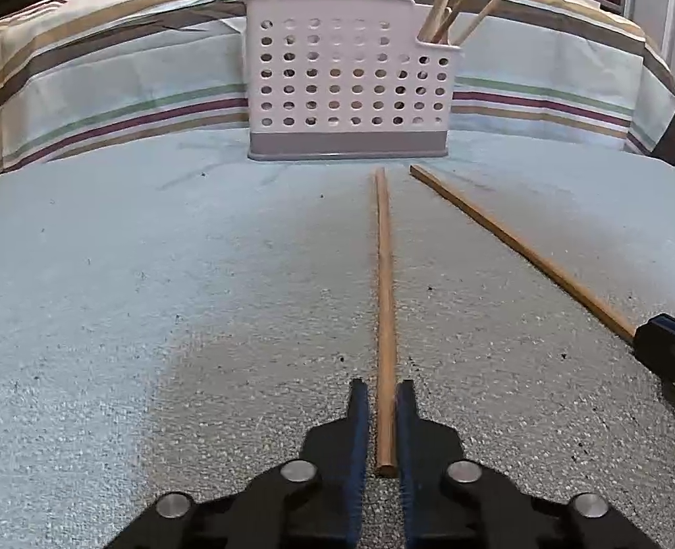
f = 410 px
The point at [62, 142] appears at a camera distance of 19.3 inches.
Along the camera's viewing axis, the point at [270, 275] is 7.6 inches out.
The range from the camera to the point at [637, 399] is 4.8 inches.
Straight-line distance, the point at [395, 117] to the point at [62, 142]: 19.8 inches.
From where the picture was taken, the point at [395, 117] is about 13.1 inches away.
